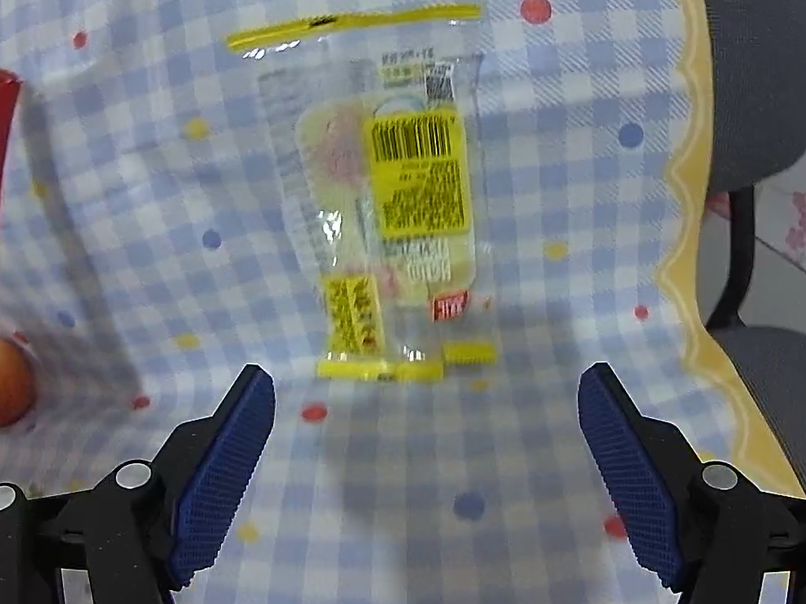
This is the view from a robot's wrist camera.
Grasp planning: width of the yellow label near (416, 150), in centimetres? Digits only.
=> 4.9
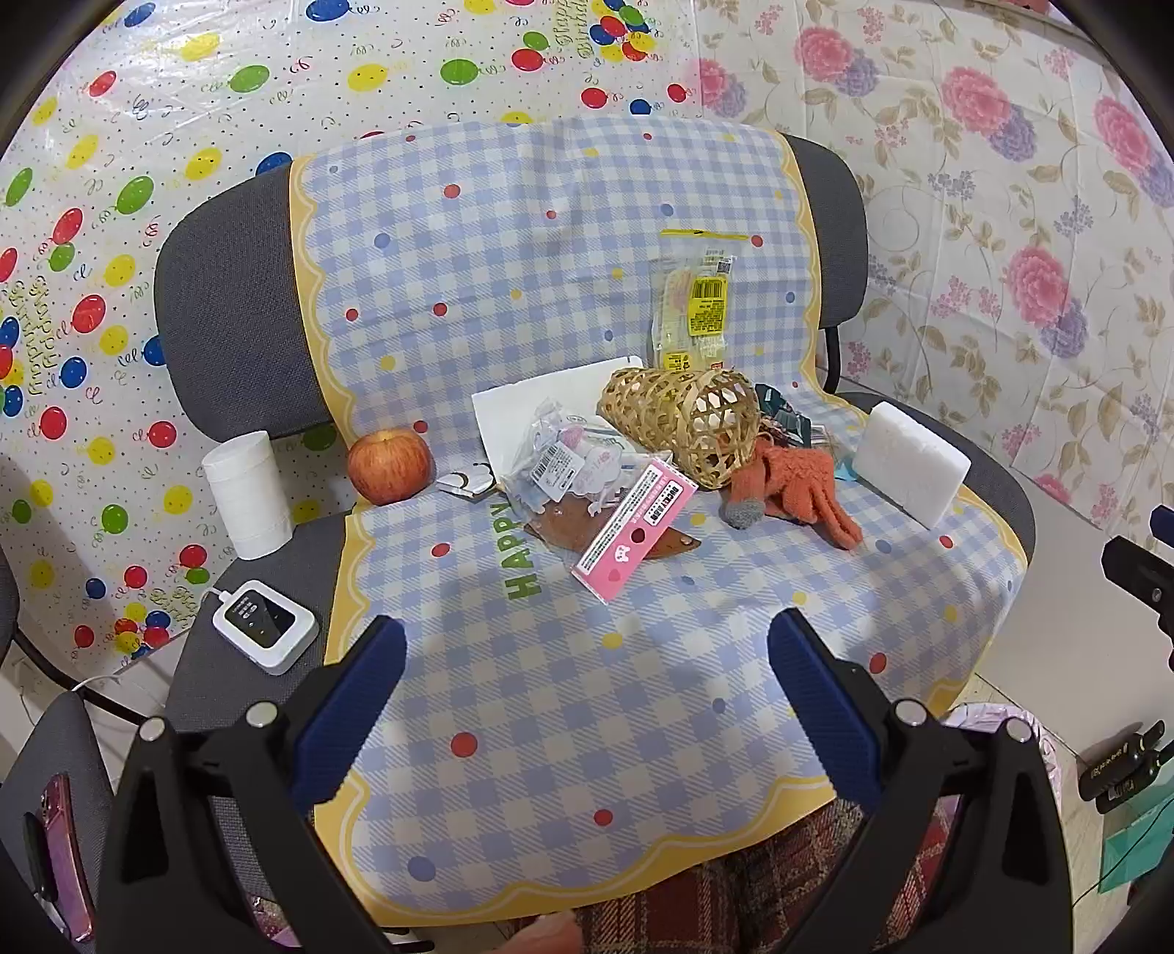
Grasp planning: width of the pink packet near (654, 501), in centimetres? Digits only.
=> 3.2
